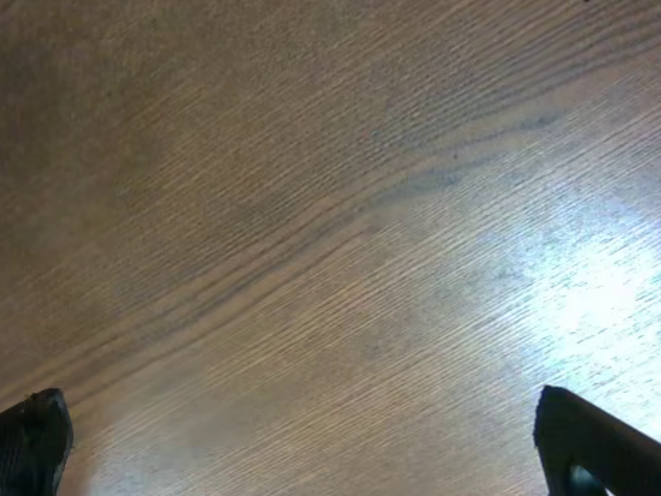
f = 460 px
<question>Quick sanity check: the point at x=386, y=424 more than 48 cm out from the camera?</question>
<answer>No.</answer>
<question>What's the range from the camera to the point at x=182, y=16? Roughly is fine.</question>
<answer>About 19 cm.</answer>
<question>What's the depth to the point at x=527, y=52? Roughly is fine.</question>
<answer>About 21 cm.</answer>
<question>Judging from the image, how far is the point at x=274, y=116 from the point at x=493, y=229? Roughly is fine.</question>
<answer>About 12 cm.</answer>
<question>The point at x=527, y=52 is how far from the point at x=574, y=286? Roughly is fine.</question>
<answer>About 12 cm.</answer>
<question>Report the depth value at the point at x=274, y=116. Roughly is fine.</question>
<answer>About 21 cm.</answer>
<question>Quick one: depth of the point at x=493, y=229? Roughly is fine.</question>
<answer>About 23 cm.</answer>
